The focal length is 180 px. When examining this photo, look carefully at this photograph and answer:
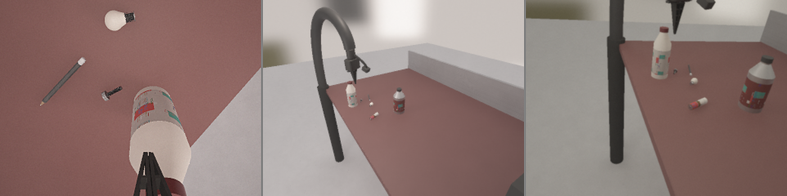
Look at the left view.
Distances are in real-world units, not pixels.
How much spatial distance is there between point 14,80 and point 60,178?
20.1 centimetres

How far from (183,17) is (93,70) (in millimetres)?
138

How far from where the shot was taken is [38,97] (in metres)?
0.28

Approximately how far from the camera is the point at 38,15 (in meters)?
0.24

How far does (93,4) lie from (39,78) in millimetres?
131

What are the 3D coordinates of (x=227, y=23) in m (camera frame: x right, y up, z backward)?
(0.124, 0.094, -0.229)

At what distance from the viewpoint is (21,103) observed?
28.9cm

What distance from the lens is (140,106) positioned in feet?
0.71

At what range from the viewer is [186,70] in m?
0.26

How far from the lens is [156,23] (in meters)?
0.23

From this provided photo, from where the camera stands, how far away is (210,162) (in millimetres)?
1338

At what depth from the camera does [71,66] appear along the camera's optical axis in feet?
0.86

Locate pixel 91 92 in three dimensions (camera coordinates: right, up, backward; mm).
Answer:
(-59, 7, -276)

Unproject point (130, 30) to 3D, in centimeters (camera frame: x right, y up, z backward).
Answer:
(0.1, 8.7, -23.9)

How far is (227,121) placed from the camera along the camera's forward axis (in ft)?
3.92
